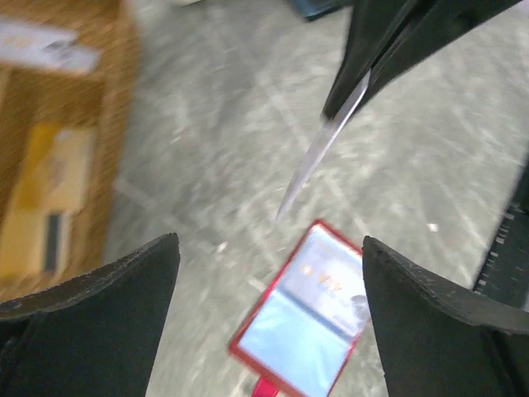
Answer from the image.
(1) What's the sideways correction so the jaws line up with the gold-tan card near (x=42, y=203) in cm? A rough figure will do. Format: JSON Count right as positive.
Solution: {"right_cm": -21}
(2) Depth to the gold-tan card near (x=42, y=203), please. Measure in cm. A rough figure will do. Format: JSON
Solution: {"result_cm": 32}
